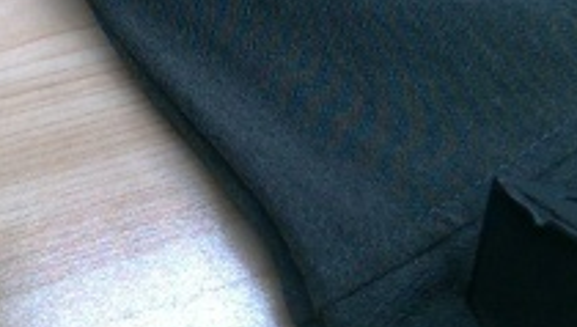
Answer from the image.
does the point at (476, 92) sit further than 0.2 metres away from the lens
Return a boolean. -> false
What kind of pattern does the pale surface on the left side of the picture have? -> A wood-grain pattern.
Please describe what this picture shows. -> The picture shows a close view of a dark fabric item with visible stitching lying on a light wood-grain surface, with a black object at the lower right edge.
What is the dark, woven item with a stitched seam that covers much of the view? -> It is a piece of dark cloth, possibly a garment.
